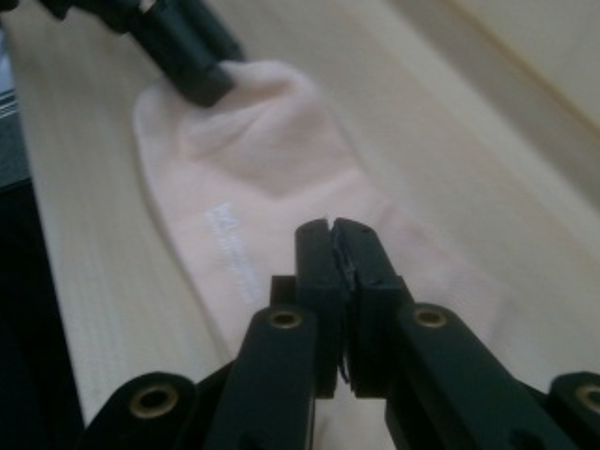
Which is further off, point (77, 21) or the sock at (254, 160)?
point (77, 21)
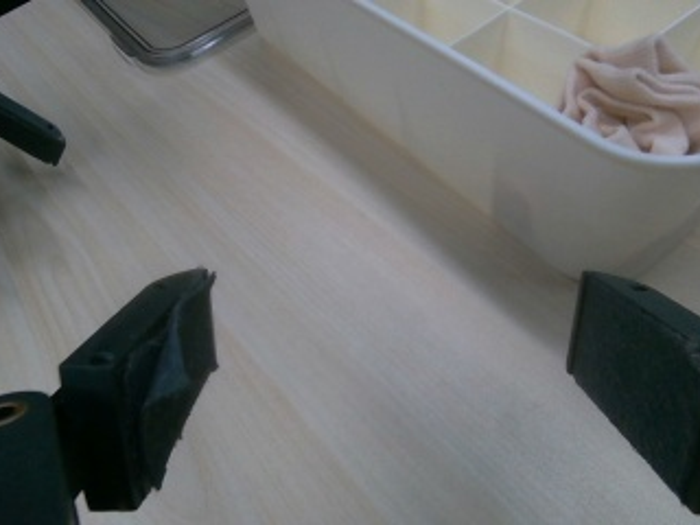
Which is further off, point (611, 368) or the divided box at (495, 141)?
divided box at (495, 141)
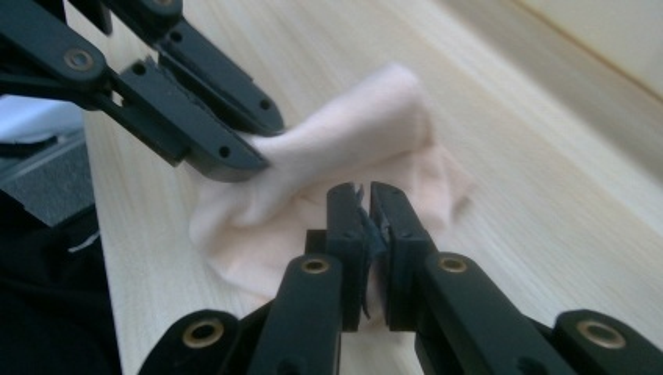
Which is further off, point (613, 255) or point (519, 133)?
point (519, 133)
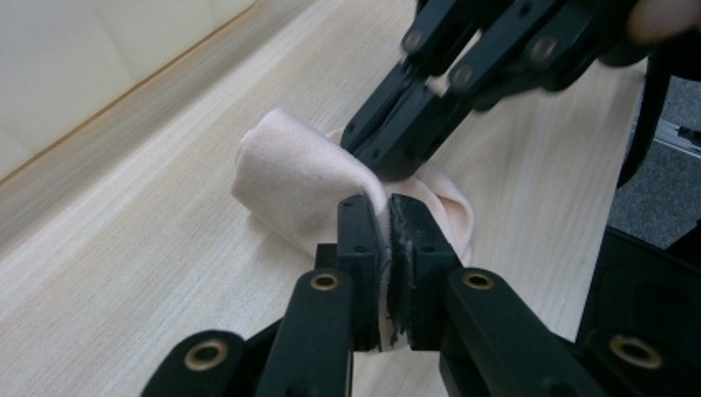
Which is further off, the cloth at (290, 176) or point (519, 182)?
point (519, 182)
